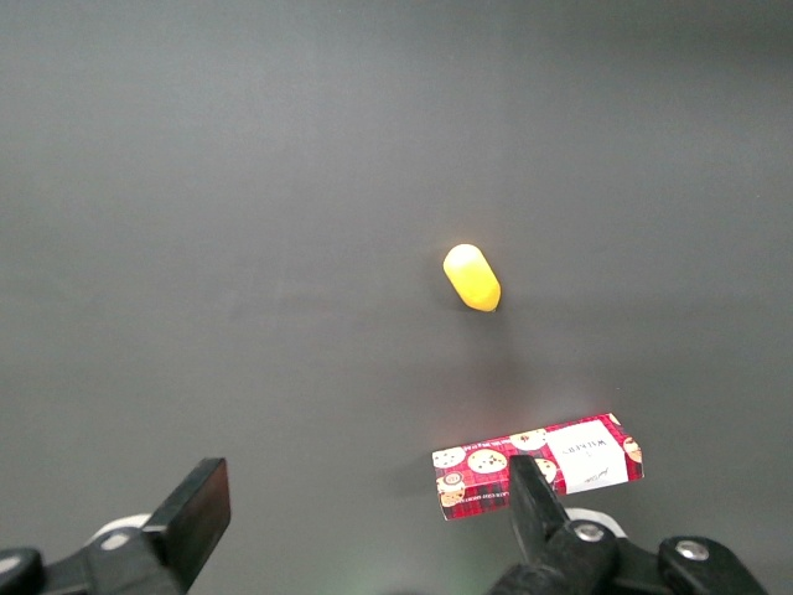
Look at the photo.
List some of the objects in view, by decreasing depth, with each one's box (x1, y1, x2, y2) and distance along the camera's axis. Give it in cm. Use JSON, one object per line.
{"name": "red patterned box", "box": [432, 413, 643, 519], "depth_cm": 56.1}
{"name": "yellow plastic capsule", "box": [444, 244, 501, 312], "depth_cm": 53.8}

